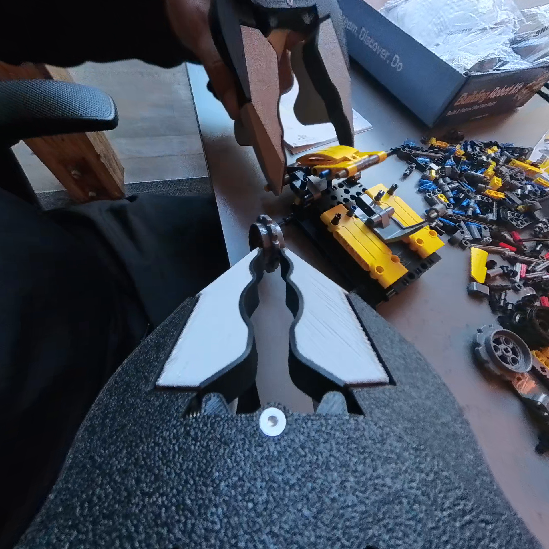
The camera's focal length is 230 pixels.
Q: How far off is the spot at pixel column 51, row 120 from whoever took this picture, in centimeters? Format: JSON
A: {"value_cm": 26.5}
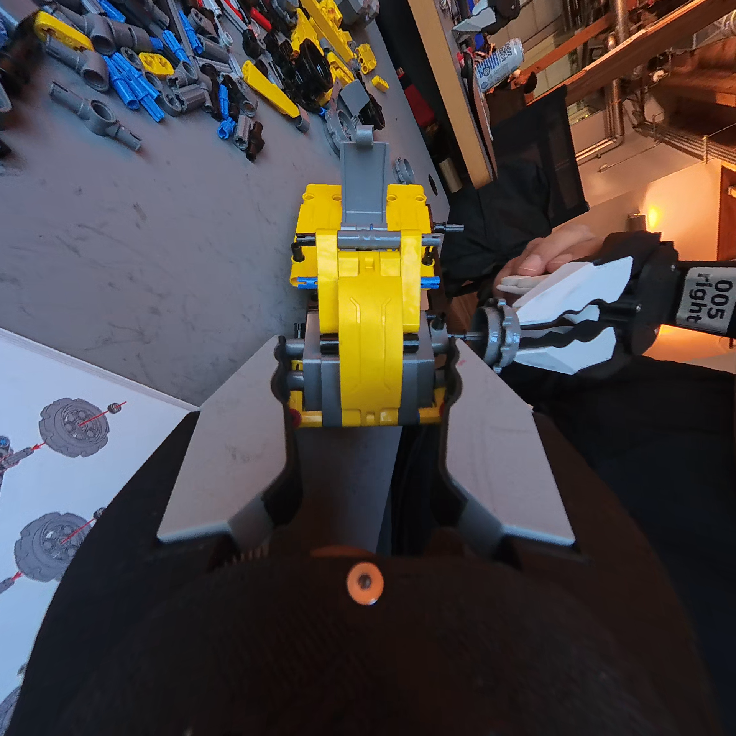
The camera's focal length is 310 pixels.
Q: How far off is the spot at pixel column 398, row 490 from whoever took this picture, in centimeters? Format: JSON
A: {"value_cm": 33.3}
